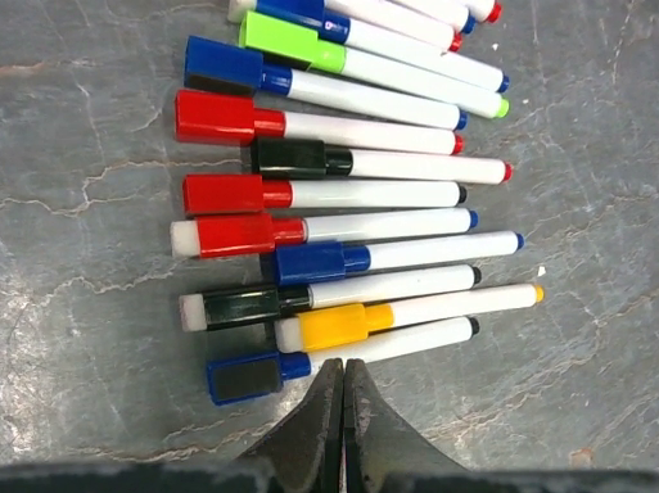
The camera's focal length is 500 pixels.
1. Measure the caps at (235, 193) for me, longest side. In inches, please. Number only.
1.4
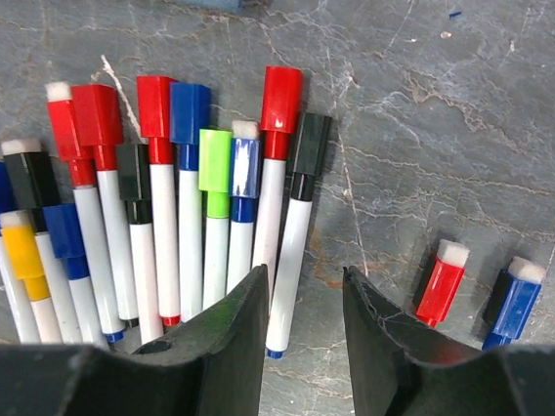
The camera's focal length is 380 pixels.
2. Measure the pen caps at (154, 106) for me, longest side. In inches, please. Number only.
0.9
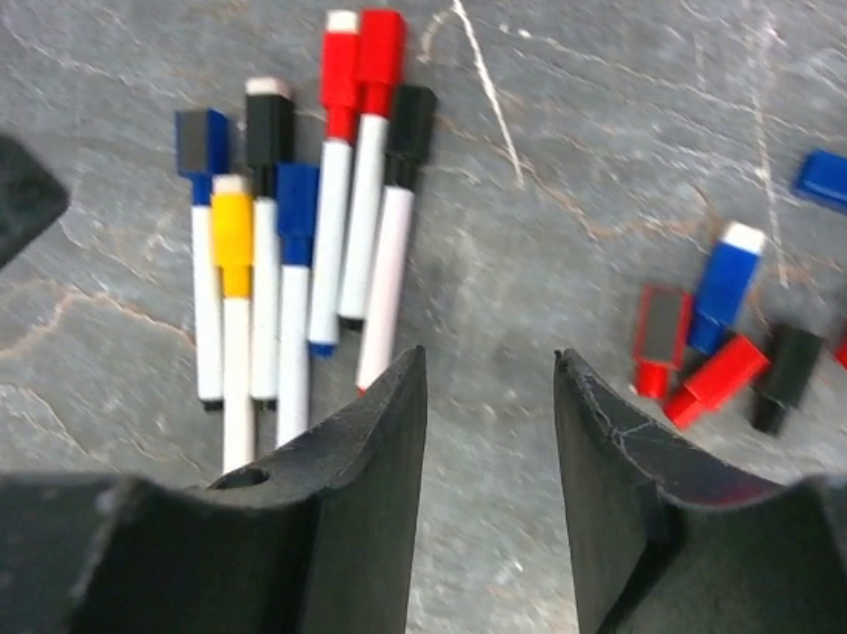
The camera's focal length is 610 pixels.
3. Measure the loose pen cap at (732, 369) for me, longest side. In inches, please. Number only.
1.3
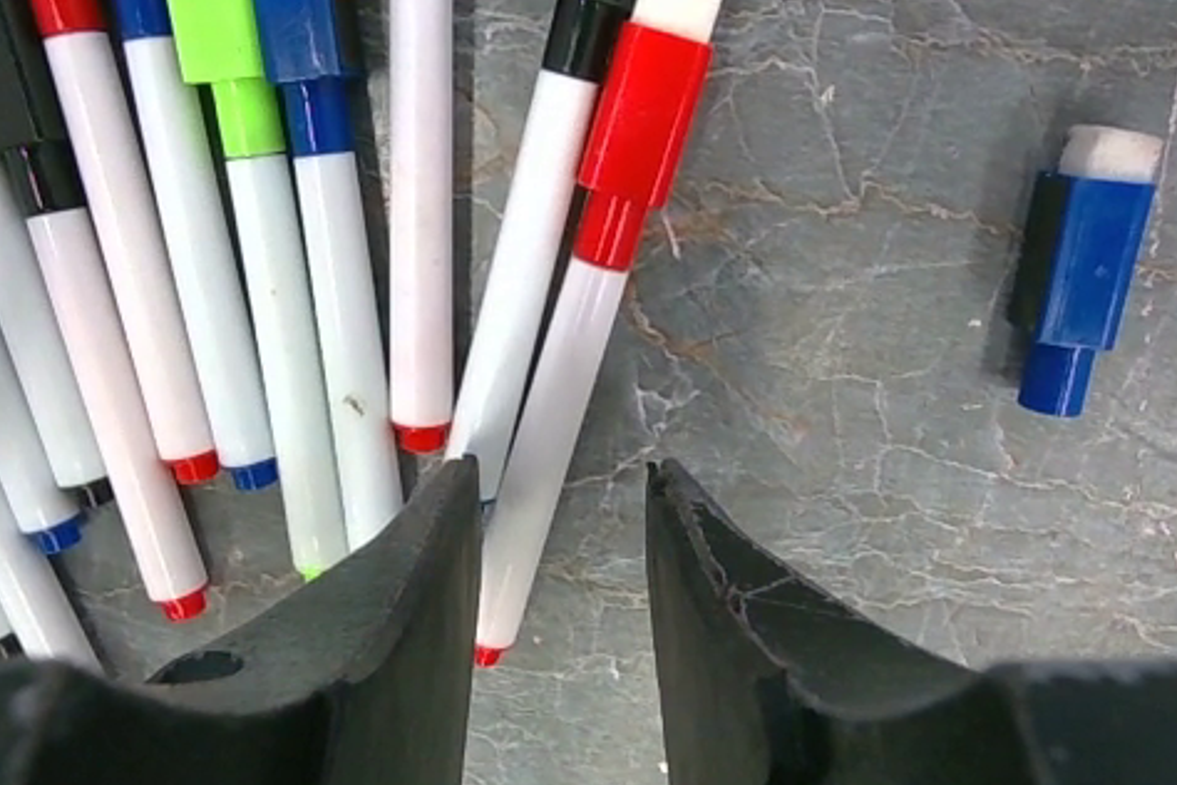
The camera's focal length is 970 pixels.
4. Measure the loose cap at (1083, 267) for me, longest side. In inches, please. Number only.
1.6
